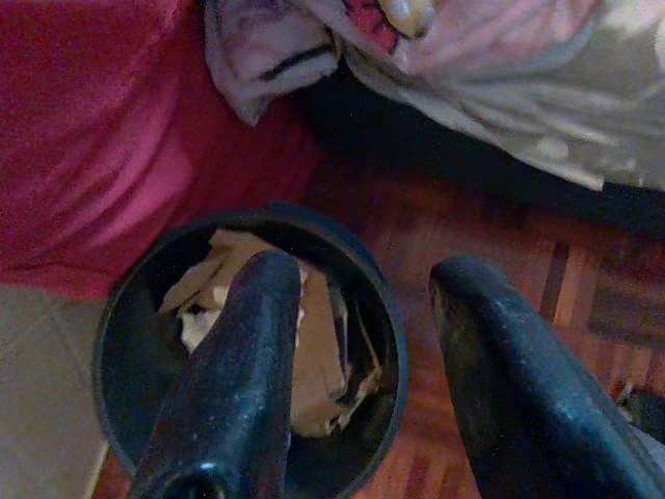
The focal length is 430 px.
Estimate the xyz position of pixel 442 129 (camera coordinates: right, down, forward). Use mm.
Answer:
(124, -135, 476)

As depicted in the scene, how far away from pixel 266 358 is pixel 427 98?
0.412 m

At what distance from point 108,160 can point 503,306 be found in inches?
11.86

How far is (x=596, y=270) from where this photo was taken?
0.654 metres

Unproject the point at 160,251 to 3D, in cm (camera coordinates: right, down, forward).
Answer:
(-16.2, 0.2, 40.1)

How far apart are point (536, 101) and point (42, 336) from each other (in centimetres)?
57.9

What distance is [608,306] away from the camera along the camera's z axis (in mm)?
648

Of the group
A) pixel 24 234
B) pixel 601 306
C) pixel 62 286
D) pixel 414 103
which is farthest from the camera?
pixel 601 306

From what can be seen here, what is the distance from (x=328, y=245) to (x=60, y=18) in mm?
300

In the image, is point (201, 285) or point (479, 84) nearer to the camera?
point (479, 84)

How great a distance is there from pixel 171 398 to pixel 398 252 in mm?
644

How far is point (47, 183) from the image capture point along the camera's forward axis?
263 mm

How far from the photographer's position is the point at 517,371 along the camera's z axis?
2.38 inches

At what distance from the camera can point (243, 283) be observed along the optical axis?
8.4 centimetres

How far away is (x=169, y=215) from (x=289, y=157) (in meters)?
0.258

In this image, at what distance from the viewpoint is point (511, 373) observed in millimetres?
61

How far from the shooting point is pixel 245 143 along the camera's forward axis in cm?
48.8

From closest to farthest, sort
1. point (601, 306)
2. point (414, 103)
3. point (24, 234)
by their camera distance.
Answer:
point (24, 234) < point (414, 103) < point (601, 306)

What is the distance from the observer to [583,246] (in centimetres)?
65.9

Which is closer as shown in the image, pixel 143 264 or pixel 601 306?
pixel 143 264

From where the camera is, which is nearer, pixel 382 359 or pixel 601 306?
pixel 382 359

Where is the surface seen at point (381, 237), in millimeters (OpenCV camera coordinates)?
(81, -19, 696)

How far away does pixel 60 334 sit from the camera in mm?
520
